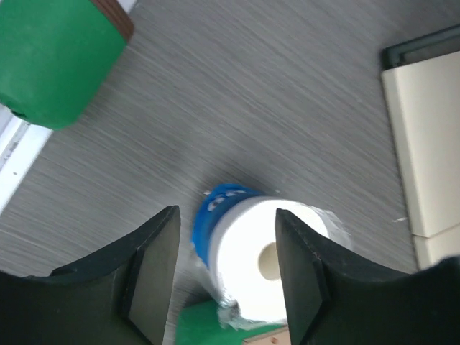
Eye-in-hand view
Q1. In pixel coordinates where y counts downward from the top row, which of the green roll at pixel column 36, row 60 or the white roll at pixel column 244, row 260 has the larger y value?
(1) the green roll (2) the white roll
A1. (2)

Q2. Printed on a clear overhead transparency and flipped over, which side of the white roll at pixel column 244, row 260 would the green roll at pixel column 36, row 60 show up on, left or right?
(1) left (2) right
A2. (2)

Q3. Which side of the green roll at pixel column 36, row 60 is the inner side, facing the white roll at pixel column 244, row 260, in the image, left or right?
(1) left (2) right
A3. (2)

